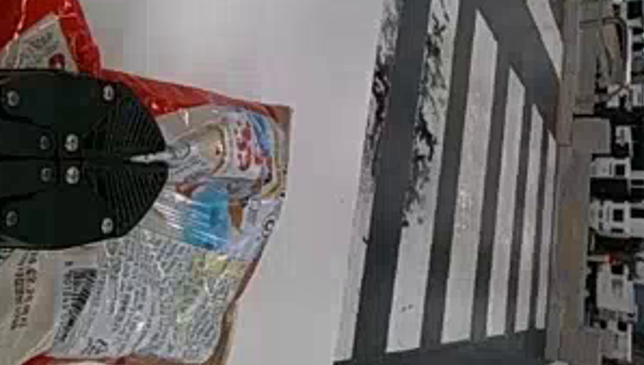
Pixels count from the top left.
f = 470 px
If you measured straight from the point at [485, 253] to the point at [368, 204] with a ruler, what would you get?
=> About 1.81 m.
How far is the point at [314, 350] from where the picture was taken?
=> About 0.51 m.
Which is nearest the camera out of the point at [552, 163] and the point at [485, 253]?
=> The point at [485, 253].
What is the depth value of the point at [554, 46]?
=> About 5.52 m.
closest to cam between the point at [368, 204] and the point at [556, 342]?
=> The point at [368, 204].
